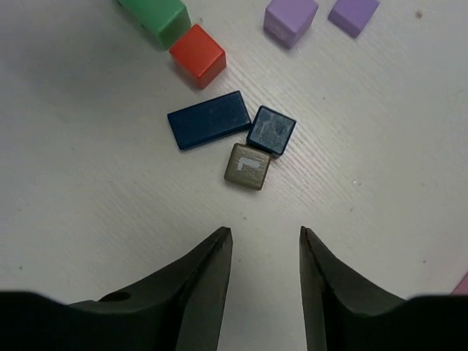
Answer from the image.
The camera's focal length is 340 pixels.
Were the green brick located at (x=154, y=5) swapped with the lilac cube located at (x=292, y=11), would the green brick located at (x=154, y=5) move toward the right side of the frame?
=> Yes.
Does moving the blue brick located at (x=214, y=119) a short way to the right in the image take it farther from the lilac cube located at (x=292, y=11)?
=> No.
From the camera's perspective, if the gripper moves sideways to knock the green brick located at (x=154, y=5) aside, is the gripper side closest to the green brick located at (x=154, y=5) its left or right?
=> Left.
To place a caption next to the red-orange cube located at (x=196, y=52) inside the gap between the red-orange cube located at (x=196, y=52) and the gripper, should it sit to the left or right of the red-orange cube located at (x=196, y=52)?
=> Right.
